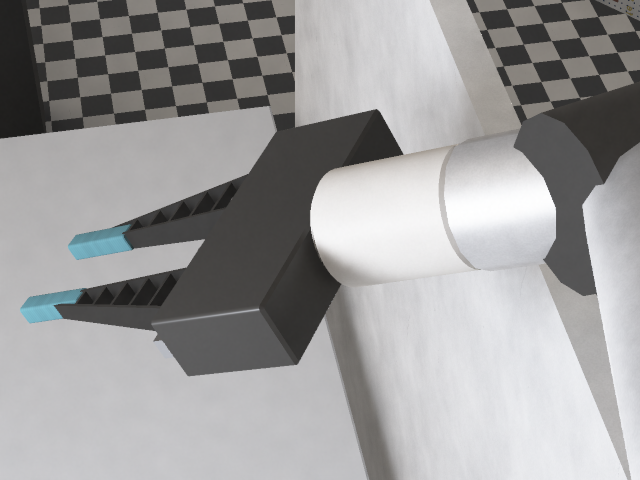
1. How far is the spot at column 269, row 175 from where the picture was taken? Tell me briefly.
About 62.5 centimetres.
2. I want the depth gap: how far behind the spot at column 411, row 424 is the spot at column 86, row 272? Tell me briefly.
Close to 19.4 centimetres.
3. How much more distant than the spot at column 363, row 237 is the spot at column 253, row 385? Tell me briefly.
It's 56.3 centimetres farther away.
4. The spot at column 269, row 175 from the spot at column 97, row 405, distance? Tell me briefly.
Somewhere around 52.4 centimetres.
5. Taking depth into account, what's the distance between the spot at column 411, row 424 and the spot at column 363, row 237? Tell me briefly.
Best guess: 47.0 centimetres.
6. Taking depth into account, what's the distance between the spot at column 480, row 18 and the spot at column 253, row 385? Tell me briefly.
Just about 144.4 centimetres.
